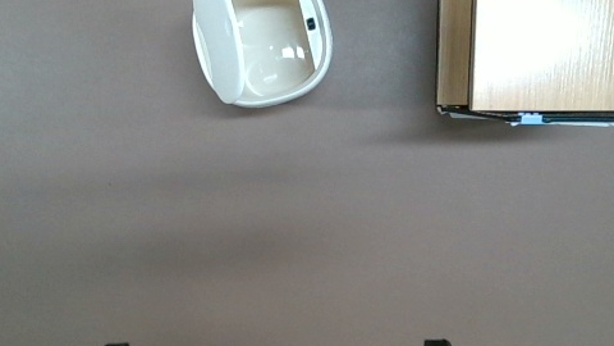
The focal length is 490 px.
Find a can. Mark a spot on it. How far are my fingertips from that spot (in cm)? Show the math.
Where the fingertips would meet: pixel (283, 337), depth ≈ 15.5 cm
Can: pixel (273, 39), depth ≈ 55.3 cm
Ahead = object depth - fingertip depth = 55.3 - 15.5 = 39.8 cm
Right of the fingertips ≈ -3.6 cm
Down from the fingertips ≈ -19.7 cm
Distance = √(ahead² + right² + down²) = √(39.8² + (-3.6)² + (-19.7)²) = 44.6 cm
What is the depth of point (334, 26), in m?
0.61
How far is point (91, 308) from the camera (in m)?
0.67
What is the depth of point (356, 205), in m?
0.64
